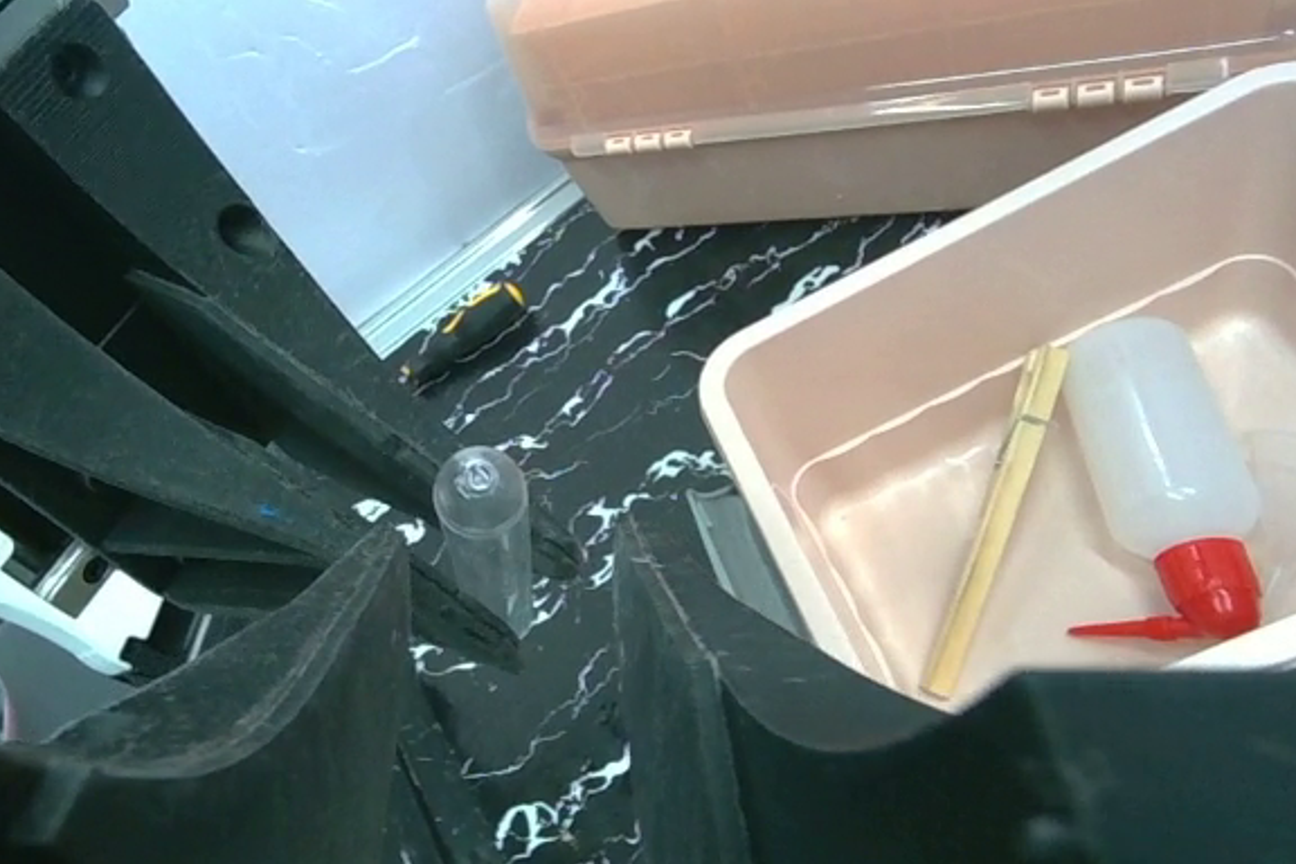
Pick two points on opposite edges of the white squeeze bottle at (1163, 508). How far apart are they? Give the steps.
Physical span ≈ 14.8 cm
Edges: (1158, 319), (1167, 639)
Span in pixels = √((1167 − 1158)² + (639 − 319)²) = 320 px
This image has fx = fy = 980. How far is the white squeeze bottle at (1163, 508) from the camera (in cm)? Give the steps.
Distance from the camera = focal length × physical span / span in pixels = 980 × 14.8 / 320 = 45.3 cm
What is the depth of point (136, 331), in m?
0.17
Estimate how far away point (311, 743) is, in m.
0.08
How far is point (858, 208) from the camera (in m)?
0.62
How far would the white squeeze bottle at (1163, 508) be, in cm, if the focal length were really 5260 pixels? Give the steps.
Distance from the camera = focal length × physical span / span in pixels = 5260 × 14.8 / 320 = 243.3 cm
